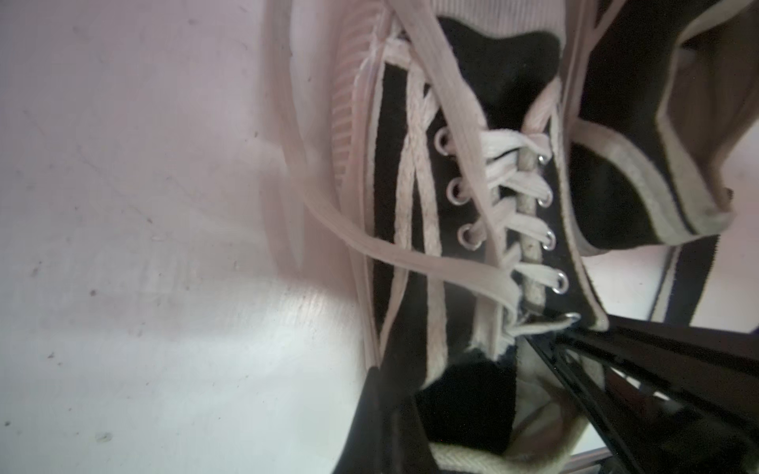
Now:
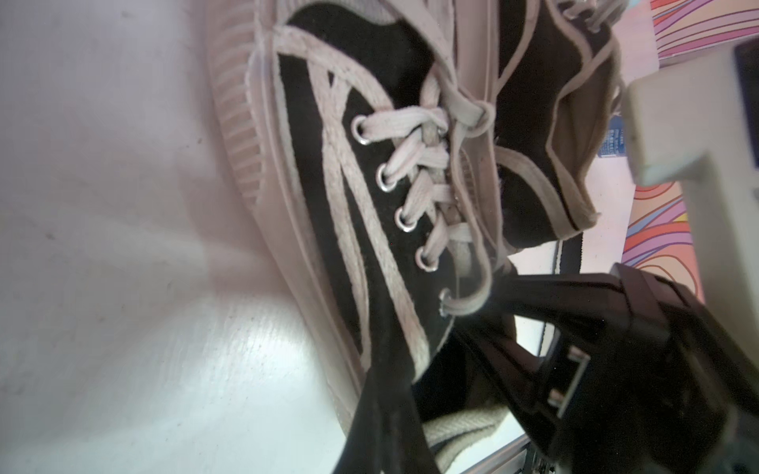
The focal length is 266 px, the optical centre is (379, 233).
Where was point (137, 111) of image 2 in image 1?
[205, 113]
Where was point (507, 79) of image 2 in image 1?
[607, 28]
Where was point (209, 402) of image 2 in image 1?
[269, 363]
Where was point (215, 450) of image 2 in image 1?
[275, 402]
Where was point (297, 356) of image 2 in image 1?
[345, 334]
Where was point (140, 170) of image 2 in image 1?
[209, 165]
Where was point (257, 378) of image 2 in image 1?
[308, 348]
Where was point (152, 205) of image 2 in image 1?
[220, 195]
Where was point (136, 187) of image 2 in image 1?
[206, 180]
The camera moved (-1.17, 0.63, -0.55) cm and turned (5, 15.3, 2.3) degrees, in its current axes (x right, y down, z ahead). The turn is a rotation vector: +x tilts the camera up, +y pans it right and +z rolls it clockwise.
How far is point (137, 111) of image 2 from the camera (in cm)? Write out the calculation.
Same point in image 1: (205, 113)
Lens distortion: small
Without the rotation = (205, 113) rotated by (-5, -15.3, -2.3) degrees = (83, 123)
Parallax in x = 83 - 137 = -54 px
Pixels from centre = 83 - 379 = -296 px
Depth = (focal length · move right - pixels from centre · move ahead) / parallax = (266 · (-1.17) - (-296) · (-0.55)) / (-54) = (-311.22 - 162.8) / (-54) = -474.02 / (-54) = 8.8 cm
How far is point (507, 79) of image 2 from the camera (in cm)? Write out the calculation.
Same point in image 1: (607, 28)
Lens distortion: small, but non-square pixels can throw off triangulation
Depth ≈ 14.1 cm
